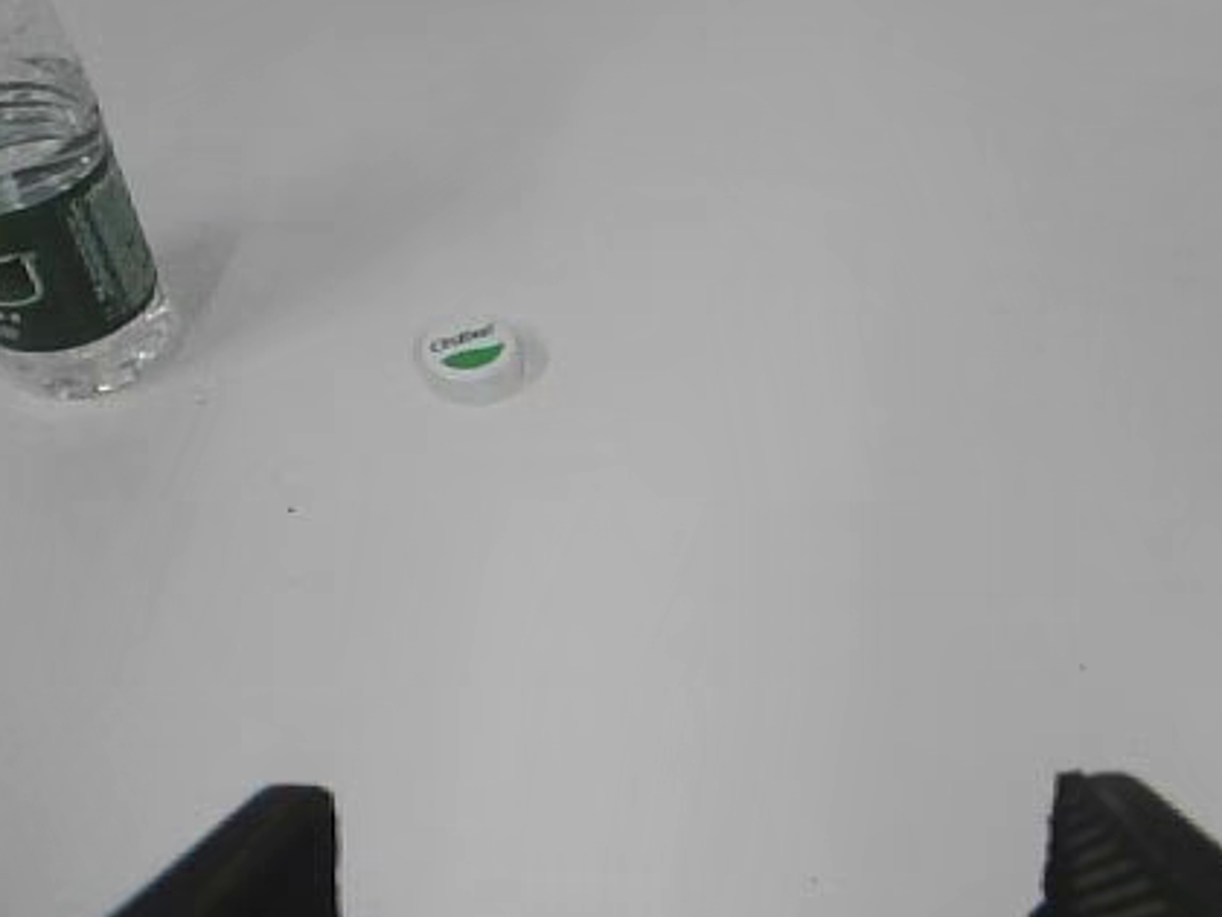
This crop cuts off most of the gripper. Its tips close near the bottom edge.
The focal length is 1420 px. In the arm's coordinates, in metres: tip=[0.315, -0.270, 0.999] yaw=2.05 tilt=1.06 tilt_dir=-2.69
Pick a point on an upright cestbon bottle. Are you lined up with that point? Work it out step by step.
Upright cestbon bottle: pixel (36, 208)
Spot straight below the gripper: below the picture
Gap right in the picture ≈ -0.170 m
Gap up in the picture ≈ 0.276 m
Picture right, in the arm's axes = (cos(yaw), sin(yaw)) = (cos(2.05), sin(2.05)) = (-0.461, 0.887)
Picture up, in the arm's axes = (-sin(yaw), cos(yaw)) = (-0.887, -0.461)
Move = gap right × picture right + gap up × picture up = -0.170 × (-0.461, 0.887) + 0.276 × (-0.887, -0.461) = (-0.166, -0.278) m
Target = tip + move = (0.315, -0.270) + (-0.166, -0.278) = (0.149, -0.548) m
Distance to move = √((-0.166)² + (-0.278)²) = 0.324 m
Lined up (within 0.02 m)? 0.324 ≥ 0.02, so no
